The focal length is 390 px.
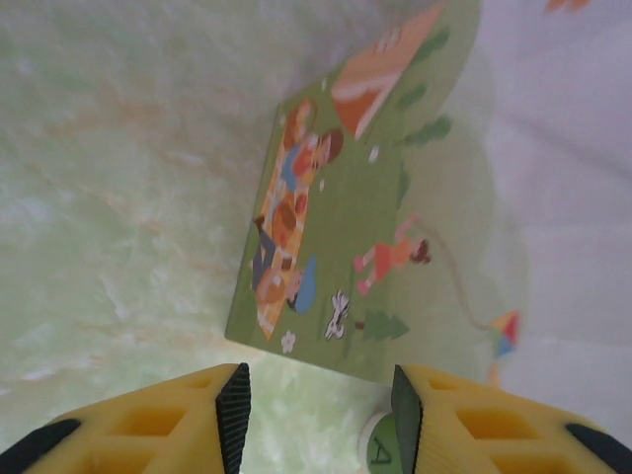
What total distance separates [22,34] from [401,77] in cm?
23.3

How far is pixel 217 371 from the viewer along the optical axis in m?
0.084

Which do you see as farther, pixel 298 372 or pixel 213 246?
pixel 298 372

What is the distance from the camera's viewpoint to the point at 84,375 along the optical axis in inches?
9.61

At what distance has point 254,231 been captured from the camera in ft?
1.036

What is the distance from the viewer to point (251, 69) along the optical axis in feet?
1.094

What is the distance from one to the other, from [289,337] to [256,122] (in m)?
0.189

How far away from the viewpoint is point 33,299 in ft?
0.758

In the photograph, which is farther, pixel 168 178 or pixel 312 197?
pixel 168 178

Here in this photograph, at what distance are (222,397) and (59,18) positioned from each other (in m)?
0.289

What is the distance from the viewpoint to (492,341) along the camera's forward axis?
0.143 metres

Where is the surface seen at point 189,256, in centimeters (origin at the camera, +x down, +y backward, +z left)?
(1.5, -29.0, 9.5)

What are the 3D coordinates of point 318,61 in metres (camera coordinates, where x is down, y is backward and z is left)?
(-0.172, -0.380, -0.002)

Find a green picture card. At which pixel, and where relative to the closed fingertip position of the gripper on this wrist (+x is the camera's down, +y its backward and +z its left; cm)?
[336,227], offset (-3.5, -13.7, -1.1)

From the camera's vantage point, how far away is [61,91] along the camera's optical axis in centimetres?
24.8

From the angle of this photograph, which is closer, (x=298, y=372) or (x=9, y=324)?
(x=9, y=324)

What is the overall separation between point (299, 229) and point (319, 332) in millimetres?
76

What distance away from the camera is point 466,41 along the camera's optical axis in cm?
19.1
